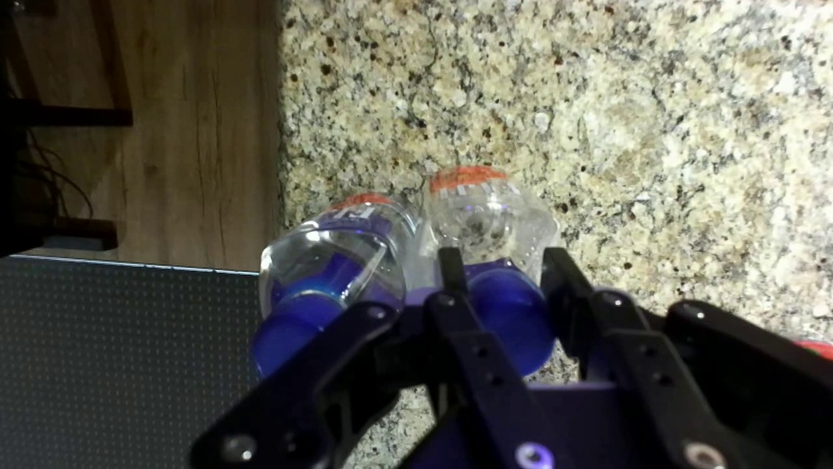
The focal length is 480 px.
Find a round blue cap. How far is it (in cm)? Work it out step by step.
Location: (302, 314)
Endpoints: (254, 359), (323, 295)
Size in the image = sqrt((323 - 254)^2 + (359 - 295)^2) = 94 px
Real size: about 3.1 cm
Depth = focal length * real size / size in the image = 480 * 3.1 / 94 = 15.8 cm
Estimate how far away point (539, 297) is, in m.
0.150
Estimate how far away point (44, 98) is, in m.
1.193
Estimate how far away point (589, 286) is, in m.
0.139
